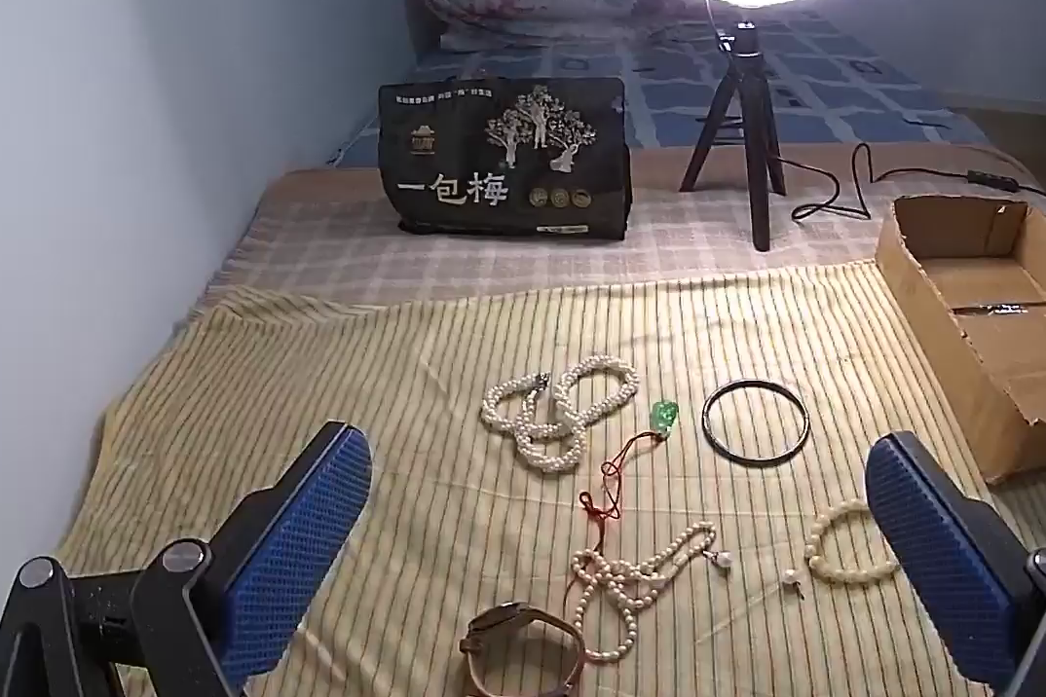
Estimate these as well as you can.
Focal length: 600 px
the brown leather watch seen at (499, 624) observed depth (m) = 0.248
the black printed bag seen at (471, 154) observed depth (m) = 0.537
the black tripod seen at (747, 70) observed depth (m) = 0.515
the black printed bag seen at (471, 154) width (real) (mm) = 143
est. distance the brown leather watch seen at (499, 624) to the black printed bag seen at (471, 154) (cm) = 40.5
